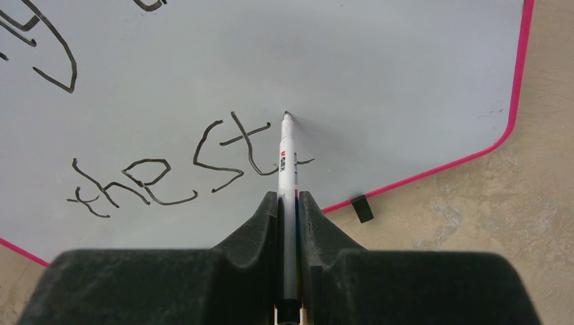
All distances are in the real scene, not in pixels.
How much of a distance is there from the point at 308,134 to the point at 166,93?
90 mm

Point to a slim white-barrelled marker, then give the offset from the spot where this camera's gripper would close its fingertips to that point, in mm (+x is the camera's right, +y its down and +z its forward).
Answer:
(287,163), offset (-1, -17, 8)

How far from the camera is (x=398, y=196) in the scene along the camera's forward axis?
279 mm

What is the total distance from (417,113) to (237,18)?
0.408 feet

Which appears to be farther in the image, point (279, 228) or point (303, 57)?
point (303, 57)

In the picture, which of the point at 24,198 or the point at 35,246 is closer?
the point at 24,198

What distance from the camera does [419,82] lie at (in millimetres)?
175

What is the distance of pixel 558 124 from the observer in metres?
0.26

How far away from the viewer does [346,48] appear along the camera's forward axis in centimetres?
15.8

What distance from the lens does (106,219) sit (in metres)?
0.23

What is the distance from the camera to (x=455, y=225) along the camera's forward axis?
26.5cm

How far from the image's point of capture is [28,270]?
338 millimetres

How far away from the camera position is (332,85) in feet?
0.57

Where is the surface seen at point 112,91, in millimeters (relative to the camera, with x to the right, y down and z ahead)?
(-102, -43, 164)

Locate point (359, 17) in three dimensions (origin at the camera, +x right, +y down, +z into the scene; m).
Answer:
(0.034, -0.076, 0.147)

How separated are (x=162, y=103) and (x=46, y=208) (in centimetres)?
14.0

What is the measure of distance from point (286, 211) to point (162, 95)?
107 mm

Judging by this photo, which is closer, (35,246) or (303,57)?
(303,57)
